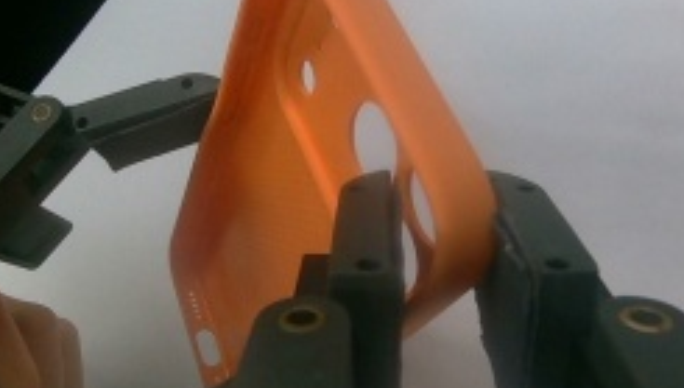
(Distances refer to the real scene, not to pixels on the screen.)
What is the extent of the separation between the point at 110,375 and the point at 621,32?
0.900 feet

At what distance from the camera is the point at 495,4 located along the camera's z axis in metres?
0.278

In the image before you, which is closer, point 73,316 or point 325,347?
point 325,347

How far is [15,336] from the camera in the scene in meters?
0.174

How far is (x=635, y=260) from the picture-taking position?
0.629 ft

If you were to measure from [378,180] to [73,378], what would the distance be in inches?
5.84

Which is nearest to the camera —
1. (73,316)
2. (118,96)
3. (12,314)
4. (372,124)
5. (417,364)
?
(118,96)

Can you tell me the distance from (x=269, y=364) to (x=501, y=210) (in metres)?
0.042

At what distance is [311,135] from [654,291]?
0.126 metres

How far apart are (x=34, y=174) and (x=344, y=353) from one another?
0.426 feet

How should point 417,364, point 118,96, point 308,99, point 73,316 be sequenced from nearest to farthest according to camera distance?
point 308,99, point 118,96, point 417,364, point 73,316

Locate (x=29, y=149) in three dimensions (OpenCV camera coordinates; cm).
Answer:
(-7.6, -1.1, 15.3)

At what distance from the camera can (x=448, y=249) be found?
83mm

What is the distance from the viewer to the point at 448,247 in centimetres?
8.3

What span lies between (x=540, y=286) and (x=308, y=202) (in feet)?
0.242

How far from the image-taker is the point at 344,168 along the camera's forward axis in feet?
0.389

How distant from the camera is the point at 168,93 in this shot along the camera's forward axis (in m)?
0.159

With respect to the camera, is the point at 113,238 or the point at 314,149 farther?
the point at 113,238

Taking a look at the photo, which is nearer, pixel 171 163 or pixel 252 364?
pixel 252 364

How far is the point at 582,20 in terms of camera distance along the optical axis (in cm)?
24.8

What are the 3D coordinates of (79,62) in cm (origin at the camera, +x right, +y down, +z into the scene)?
(-20.4, -10.3, 48.5)

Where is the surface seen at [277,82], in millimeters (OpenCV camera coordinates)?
(-14, -24, 133)

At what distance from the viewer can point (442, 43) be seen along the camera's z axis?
0.284m
